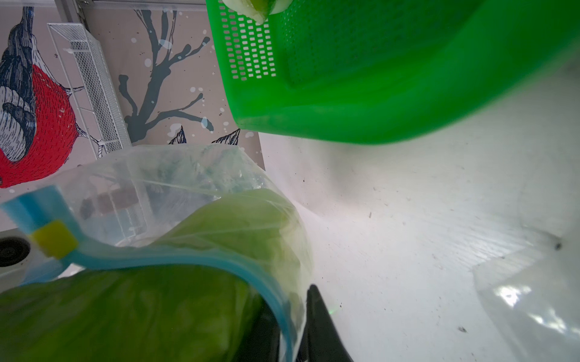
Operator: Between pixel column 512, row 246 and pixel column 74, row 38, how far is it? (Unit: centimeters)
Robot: approximately 72.1 cm
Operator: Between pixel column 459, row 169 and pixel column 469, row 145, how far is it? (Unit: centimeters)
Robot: approximately 1.6 cm
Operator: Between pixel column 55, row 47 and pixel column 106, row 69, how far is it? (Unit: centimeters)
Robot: approximately 12.1 cm
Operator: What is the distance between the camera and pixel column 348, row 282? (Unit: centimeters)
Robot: approximately 30.9 cm
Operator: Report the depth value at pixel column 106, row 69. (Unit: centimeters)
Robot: approximately 45.7 cm
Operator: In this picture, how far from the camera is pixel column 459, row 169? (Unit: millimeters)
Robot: approximately 137 mm
